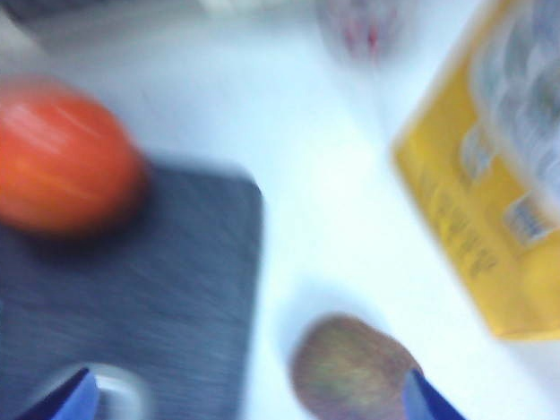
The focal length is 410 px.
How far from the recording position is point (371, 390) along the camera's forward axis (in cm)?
19.5

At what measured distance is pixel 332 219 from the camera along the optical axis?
0.280 meters

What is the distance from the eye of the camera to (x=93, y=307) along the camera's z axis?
0.221 metres

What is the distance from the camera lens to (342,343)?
20.3 centimetres

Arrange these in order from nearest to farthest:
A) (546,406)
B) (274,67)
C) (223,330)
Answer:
(223,330) < (546,406) < (274,67)

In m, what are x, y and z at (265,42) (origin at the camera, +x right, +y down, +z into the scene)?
(-0.012, -0.138, 0.337)

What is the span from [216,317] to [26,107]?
0.448 ft

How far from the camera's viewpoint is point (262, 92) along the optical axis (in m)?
0.317

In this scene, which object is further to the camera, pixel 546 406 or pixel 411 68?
pixel 411 68

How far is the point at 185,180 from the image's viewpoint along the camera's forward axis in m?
0.257

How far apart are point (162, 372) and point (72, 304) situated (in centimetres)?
6.1

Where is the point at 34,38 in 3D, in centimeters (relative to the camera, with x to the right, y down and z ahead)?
(-18.0, -12.5, 30.3)

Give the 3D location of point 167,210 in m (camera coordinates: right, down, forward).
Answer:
(-0.068, 0.001, 0.247)

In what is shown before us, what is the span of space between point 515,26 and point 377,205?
143 millimetres

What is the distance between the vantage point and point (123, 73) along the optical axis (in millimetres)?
310

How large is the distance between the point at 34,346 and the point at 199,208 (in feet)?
0.365

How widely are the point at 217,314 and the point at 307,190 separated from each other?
10.9cm

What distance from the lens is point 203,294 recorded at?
0.230 metres

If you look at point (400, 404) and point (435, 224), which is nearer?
point (400, 404)

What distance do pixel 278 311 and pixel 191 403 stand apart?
72 mm

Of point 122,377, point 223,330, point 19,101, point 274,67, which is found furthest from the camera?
point 274,67

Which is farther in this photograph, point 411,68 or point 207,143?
point 411,68

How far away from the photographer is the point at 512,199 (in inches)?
7.70
